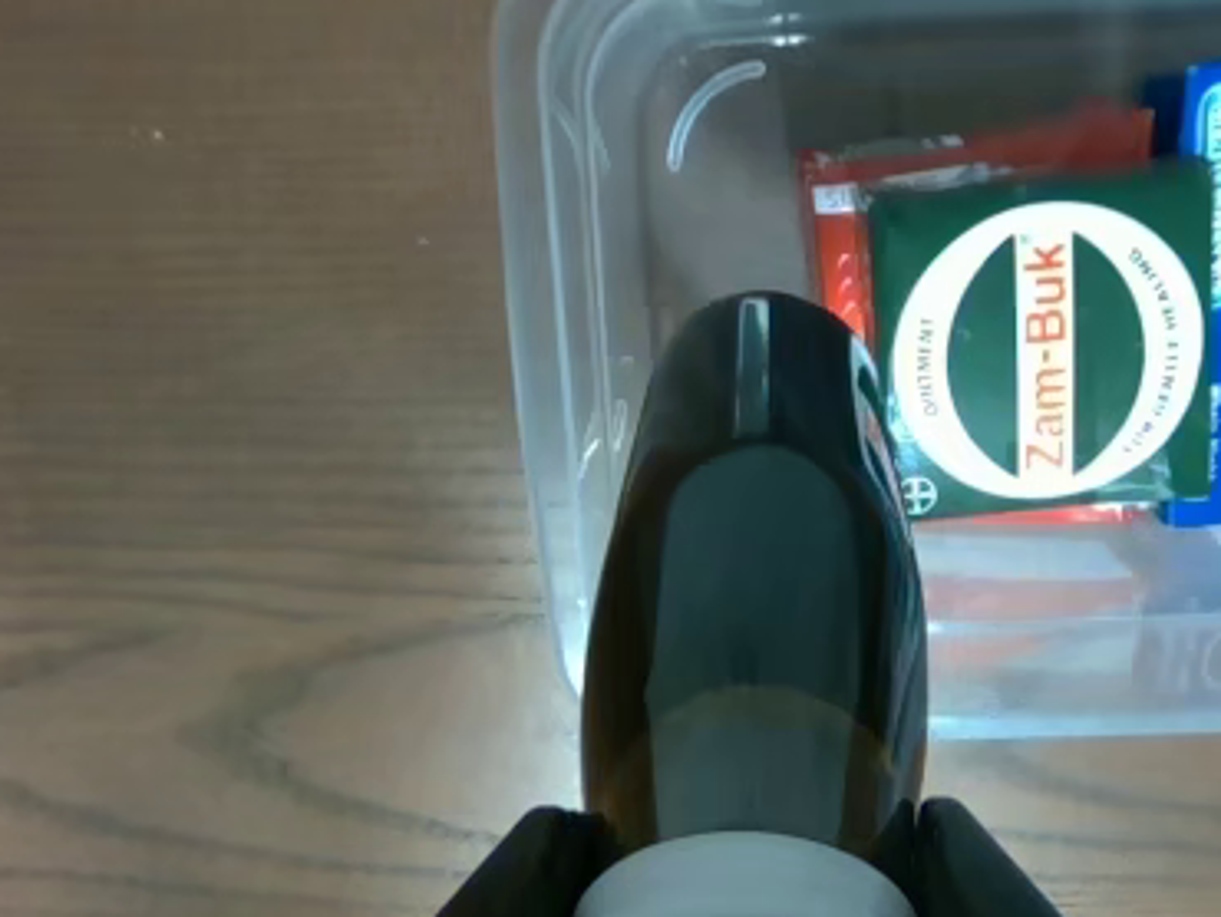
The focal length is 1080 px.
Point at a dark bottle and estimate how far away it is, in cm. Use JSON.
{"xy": [757, 671], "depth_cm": 8.9}
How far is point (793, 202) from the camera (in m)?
0.25
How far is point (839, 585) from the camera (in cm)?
9.7
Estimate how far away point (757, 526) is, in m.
0.10
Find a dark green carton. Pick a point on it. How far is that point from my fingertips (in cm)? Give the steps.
Where the fingertips would meet: pixel (709, 859), depth ~ 9.5 cm
Dark green carton: pixel (1034, 275), depth ~ 18.5 cm
Ahead = object depth - fingertip depth = 18.5 - 9.5 = 9.0 cm
Right of the fingertips ~ 5.5 cm
Down from the fingertips ~ -6.9 cm
Total distance = sqrt(ahead**2 + right**2 + down**2) = sqrt(9.0**2 + 5.5**2 + (-6.9)**2) = 12.6 cm
